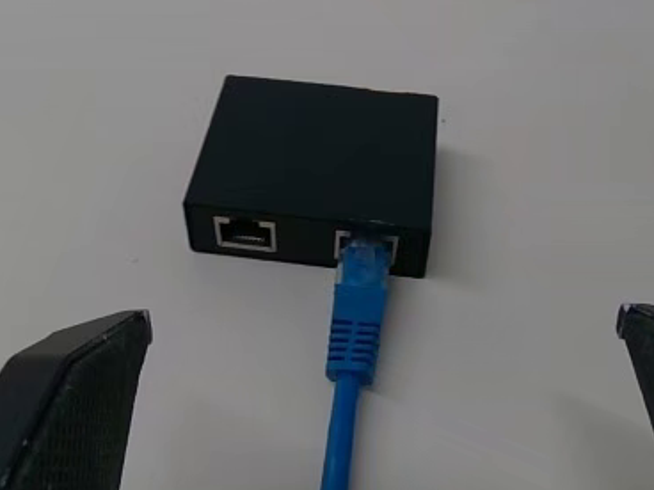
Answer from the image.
Taking depth into account, the small black box at <311, 181> and the spot at <93, 380> are 8.5cm apart.
The camera sees the spot at <93, 380> at a depth of 7.8cm.
The depth of the spot at <361, 416> is 13.7cm.
